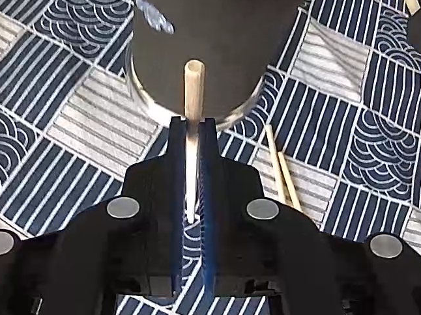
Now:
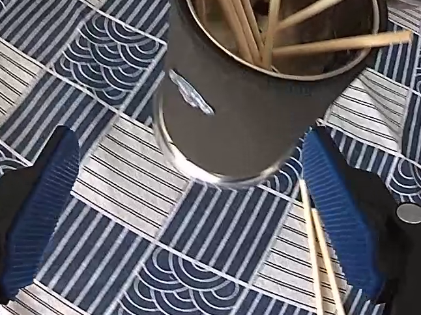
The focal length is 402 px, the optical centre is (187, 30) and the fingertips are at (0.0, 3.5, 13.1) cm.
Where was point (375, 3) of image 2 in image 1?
out of view
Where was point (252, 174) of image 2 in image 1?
[218, 118]
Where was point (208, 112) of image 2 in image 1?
[169, 31]
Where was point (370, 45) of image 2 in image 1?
out of view
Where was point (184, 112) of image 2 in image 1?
[150, 41]
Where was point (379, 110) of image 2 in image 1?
[340, 65]
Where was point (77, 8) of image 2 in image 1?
out of view
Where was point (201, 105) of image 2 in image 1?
[163, 25]
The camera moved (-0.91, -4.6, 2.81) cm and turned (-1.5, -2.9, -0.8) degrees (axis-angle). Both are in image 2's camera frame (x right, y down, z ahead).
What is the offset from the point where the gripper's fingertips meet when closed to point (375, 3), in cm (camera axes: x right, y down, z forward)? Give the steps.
Match in image 1: out of view, so can't triangulate
Depth by eye ≈ 18.5 cm
Right of the camera ≈ 9.4 cm
Down from the camera ≈ -1.3 cm
Offset = (right, down, depth) - fingertips = (9.4, -1.3, 18.5) - (0.0, 3.5, 13.1) = (9.4, -4.8, 5.4) cm
Between the fingers? no
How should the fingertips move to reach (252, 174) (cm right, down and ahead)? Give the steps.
Match in image 1: (218, 118)
Lens distortion: too large to triangulate
Depth by eye ≈ 28.2 cm
Right of the camera ≈ 4.8 cm
Down from the camera ≈ 10.7 cm
Offset = (right, down, depth) - fingertips = (4.8, 10.7, 28.2) - (0.0, 3.5, 13.1) = (4.8, 7.2, 15.1) cm
Between the fingers? no
